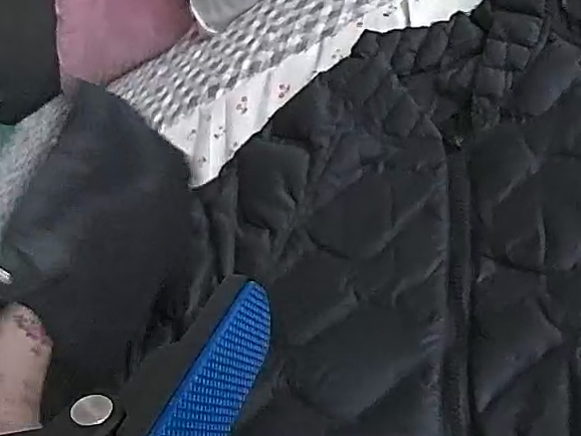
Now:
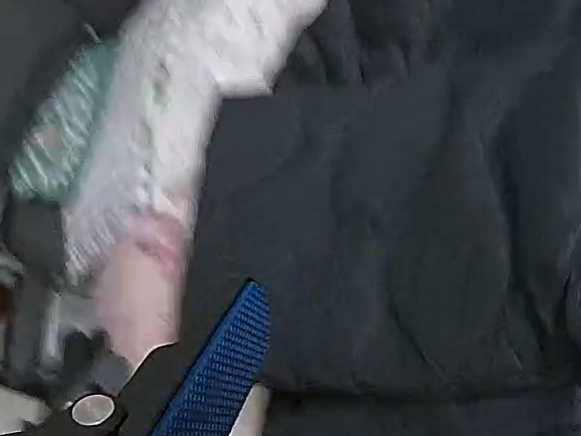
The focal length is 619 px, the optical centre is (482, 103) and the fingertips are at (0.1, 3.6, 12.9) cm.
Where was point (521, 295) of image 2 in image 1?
[322, 415]
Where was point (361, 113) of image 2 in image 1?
[231, 274]
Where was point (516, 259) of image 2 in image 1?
[325, 393]
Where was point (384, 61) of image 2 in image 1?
[255, 240]
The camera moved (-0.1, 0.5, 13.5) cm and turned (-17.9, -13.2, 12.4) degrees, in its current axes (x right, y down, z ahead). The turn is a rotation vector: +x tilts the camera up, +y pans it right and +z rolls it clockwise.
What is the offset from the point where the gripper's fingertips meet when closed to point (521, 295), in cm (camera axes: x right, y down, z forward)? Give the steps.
Match in image 1: (322, 415)
Lens distortion: too large to triangulate
Depth by eye ≈ 21.4 cm
Right of the camera ≈ 1.4 cm
Down from the camera ≈ 6.9 cm
Offset = (right, down, depth) − fingertips = (1.4, 6.9, 21.4) − (0.1, 3.6, 12.9) = (1.3, 3.3, 8.5) cm
Would closing now pinch that exact spot? no
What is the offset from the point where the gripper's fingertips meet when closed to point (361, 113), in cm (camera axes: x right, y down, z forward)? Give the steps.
Match in image 1: (231, 274)
Lens distortion: too large to triangulate
Depth by eye ≈ 29.7 cm
Right of the camera = (x − centre x) × depth ÷ focal length = (361 − 482) × 29.7 ÷ 619 = -5.8 cm
Down from the camera = (y − centre y) × depth ÷ focal length = (113 − 103) × 29.7 ÷ 619 = 0.5 cm
Offset = (right, down, depth) − fingertips = (-5.8, 0.5, 29.7) − (0.1, 3.6, 12.9) = (-5.9, -3.1, 16.8) cm
Would closing now pinch that exact spot? no
